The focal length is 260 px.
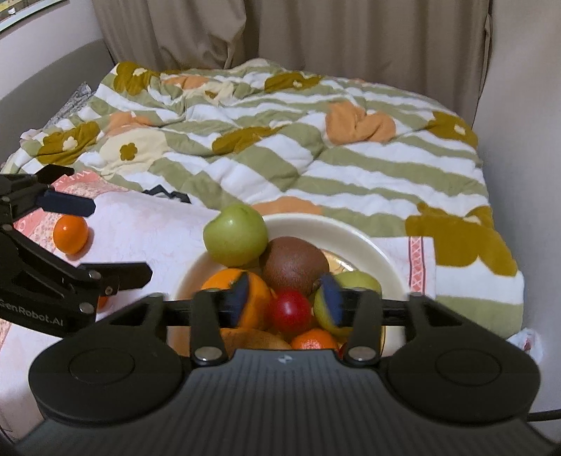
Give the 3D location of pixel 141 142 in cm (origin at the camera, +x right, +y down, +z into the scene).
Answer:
(-44.9, -23.0, 71.9)

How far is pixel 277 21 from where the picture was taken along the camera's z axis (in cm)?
98.4

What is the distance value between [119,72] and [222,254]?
1.22 meters

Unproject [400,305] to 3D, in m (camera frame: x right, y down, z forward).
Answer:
(0.045, 0.034, 0.089)

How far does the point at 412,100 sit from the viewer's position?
866mm

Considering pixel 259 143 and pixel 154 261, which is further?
pixel 259 143

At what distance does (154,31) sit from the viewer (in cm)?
104.6

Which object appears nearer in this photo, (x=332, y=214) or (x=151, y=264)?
(x=151, y=264)

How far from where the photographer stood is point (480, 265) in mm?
310

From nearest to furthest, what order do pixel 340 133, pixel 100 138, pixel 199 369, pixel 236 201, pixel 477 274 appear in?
1. pixel 199 369
2. pixel 477 274
3. pixel 236 201
4. pixel 340 133
5. pixel 100 138

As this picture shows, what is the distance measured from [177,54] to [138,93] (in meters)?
0.44

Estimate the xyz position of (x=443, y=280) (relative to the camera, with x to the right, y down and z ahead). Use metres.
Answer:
(0.236, 0.095, 0.328)

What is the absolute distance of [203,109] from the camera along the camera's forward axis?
0.81 metres

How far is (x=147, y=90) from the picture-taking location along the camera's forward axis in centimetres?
88.6

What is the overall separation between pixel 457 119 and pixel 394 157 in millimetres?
429

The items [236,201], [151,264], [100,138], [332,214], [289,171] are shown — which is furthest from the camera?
[100,138]

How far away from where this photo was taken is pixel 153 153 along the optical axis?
71.1 cm

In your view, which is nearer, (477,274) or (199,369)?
(199,369)

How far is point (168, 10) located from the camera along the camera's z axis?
93.7 cm

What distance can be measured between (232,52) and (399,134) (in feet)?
2.96

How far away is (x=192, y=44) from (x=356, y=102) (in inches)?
35.94

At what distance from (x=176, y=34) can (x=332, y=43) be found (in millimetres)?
803

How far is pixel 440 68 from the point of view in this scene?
911mm
